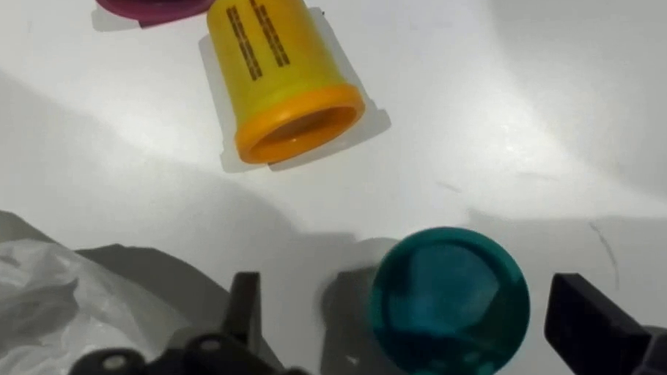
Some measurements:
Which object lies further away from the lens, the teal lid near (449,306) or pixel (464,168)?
Pixel (464,168)

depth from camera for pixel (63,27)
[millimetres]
231 mm

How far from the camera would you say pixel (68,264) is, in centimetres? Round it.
17 cm

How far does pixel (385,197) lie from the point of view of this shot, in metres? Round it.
0.23 m

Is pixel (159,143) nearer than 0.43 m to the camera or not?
Yes

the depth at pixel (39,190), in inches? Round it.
9 in

